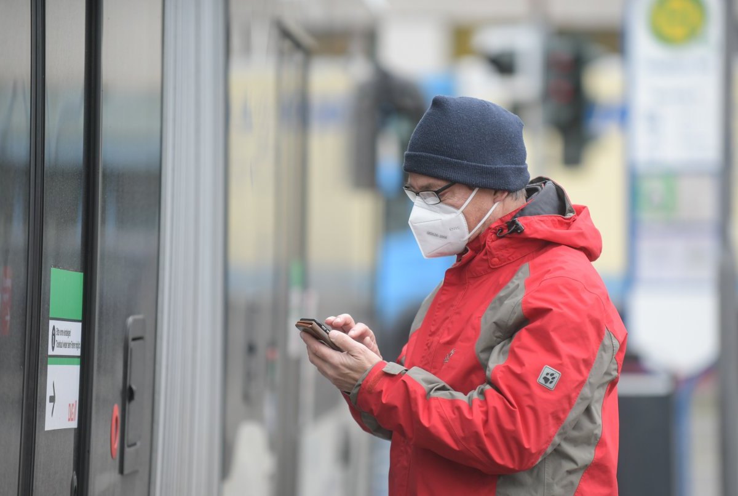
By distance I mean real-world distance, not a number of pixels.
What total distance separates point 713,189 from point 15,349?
1042 centimetres

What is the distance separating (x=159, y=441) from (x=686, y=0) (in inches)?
362

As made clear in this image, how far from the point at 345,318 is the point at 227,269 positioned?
1.82 metres

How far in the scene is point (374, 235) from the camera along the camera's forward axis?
12.5 metres

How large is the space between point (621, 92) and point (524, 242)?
1597 centimetres

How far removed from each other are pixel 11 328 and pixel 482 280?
3.30ft

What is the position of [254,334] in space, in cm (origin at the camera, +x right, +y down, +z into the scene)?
(-39, 30, 718)

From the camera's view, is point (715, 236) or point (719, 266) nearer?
point (719, 266)

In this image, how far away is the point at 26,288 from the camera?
3820 millimetres

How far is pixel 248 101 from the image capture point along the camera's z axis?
22.4 ft

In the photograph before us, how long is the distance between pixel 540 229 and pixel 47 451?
3.46 feet

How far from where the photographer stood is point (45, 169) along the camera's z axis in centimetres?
398

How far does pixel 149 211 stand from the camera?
5.04 metres

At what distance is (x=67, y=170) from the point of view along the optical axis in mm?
4223

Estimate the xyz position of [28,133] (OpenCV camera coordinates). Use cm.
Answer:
(-62, -21, 383)

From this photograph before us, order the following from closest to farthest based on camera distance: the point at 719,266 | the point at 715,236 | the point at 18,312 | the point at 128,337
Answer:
the point at 18,312, the point at 128,337, the point at 719,266, the point at 715,236

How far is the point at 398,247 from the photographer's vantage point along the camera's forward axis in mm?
18062

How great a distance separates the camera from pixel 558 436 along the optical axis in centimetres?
388

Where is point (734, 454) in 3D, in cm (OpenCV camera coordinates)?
(193, 109, 1105)

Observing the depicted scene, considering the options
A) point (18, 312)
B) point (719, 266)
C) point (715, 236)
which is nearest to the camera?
point (18, 312)

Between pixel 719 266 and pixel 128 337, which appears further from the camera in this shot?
pixel 719 266

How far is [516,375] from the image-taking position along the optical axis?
3.79 metres

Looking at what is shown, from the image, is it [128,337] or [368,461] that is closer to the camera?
[128,337]
